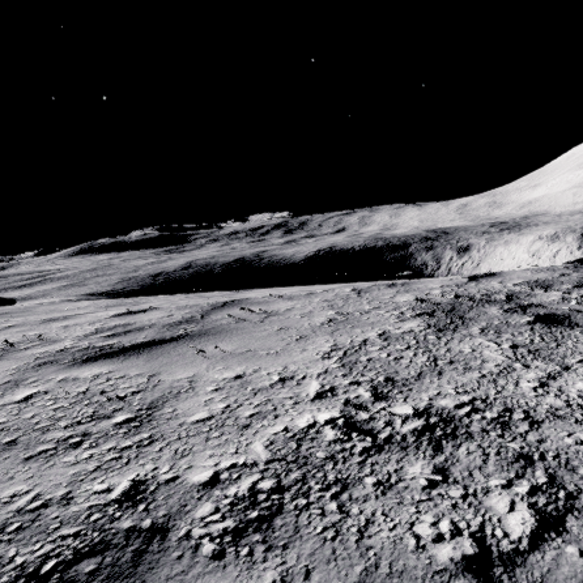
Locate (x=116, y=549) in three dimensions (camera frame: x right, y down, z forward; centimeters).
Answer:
(-43, 64, 100)

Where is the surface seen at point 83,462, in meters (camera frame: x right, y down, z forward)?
(-0.75, 0.61, 1.44)

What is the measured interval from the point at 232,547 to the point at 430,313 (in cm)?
266

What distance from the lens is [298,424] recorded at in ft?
5.29

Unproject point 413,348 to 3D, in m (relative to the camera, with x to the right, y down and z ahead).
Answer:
(0.68, 0.33, 2.45)

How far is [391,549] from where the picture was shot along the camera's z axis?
0.96m

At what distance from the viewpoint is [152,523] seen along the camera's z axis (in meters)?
1.09

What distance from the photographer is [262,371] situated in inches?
89.3

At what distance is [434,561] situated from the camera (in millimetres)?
923

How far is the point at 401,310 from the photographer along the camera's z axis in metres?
3.53

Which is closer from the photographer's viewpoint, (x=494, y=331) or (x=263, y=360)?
(x=263, y=360)

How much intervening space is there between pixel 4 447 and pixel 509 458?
5.98 feet

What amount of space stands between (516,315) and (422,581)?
98.3 inches

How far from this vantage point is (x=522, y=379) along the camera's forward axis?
6.14 ft

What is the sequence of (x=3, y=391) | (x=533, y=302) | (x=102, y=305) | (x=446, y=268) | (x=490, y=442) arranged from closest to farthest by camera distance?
(x=490, y=442) < (x=3, y=391) < (x=533, y=302) < (x=102, y=305) < (x=446, y=268)

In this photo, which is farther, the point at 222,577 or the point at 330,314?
the point at 330,314

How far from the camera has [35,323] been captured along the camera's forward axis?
4.75m

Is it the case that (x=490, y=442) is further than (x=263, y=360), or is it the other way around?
(x=263, y=360)

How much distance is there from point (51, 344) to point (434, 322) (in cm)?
315

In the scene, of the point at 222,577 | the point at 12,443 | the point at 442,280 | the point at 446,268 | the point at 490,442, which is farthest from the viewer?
the point at 446,268

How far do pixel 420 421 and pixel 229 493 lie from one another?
74 cm

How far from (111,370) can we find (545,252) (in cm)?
7894

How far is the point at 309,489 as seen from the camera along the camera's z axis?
1.20 metres
